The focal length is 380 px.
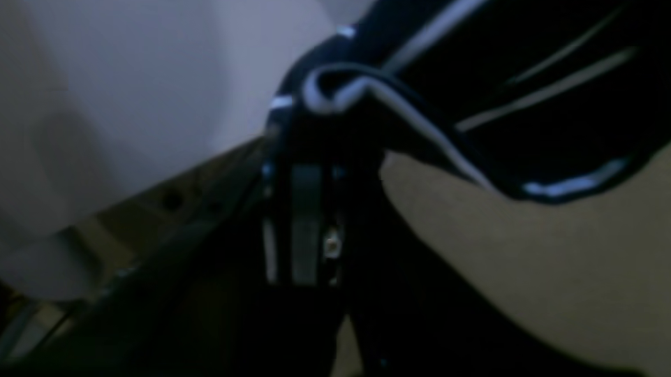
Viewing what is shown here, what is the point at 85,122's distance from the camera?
0.195 meters

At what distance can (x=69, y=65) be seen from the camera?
0.170 metres

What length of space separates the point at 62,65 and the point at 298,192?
16.2 cm

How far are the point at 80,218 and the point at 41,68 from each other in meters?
0.129

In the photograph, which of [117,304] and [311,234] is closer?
[117,304]

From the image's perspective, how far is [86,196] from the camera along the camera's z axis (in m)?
0.246

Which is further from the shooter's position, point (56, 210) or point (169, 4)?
point (56, 210)

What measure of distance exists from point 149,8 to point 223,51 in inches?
1.31

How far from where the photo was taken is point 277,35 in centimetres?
13.0

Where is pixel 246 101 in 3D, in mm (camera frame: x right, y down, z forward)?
(-37, -36, 153)

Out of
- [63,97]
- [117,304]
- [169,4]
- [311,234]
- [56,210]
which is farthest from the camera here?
[56,210]

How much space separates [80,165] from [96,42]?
100 mm

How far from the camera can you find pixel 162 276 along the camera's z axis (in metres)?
0.064

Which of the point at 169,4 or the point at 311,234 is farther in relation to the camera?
the point at 169,4

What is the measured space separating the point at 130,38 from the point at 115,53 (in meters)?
0.014

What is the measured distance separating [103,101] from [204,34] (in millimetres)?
81

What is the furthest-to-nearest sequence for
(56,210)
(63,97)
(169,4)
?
1. (56,210)
2. (63,97)
3. (169,4)

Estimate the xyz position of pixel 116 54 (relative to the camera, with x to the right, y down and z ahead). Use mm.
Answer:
(-97, -59, 156)

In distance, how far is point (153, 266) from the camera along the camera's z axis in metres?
0.066

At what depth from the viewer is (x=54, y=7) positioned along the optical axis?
0.150m

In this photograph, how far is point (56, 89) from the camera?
0.607ft

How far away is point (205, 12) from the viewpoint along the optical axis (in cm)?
13.1

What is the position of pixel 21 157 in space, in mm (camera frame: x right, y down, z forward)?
(-215, -21, 238)
